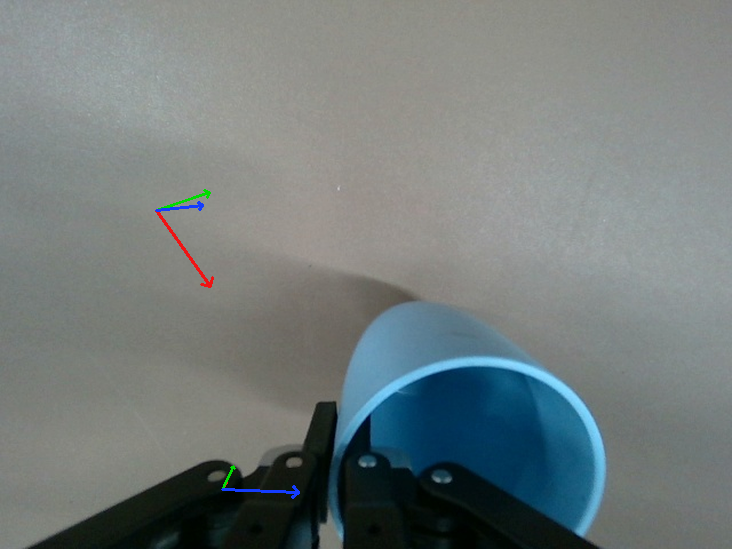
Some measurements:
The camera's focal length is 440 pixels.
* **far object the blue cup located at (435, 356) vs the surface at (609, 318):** surface at (609, 318)
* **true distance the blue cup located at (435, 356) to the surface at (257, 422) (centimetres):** 14.9
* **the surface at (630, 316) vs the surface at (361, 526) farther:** surface at (630, 316)
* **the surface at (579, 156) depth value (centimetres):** 21.8
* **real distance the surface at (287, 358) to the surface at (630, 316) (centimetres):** 18.3
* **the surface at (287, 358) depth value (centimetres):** 23.4
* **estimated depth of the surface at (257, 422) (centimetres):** 24.0
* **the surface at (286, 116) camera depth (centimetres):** 21.0
